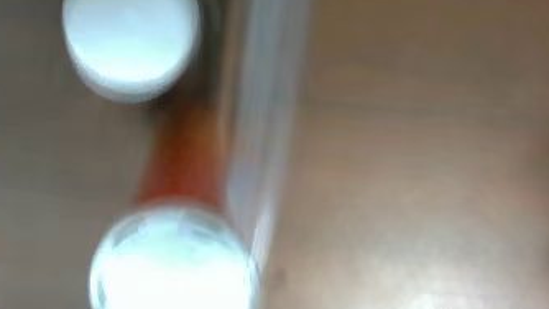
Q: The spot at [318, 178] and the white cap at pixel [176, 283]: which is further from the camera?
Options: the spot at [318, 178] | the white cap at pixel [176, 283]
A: the spot at [318, 178]
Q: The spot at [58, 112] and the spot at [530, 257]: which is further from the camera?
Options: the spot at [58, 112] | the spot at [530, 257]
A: the spot at [530, 257]
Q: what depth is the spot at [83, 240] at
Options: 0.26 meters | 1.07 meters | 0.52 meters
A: 0.26 meters
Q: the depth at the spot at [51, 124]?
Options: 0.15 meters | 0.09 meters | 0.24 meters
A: 0.24 meters
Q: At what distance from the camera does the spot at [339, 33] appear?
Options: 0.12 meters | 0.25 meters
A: 0.25 meters
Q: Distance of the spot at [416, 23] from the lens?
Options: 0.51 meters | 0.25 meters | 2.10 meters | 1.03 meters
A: 0.25 meters
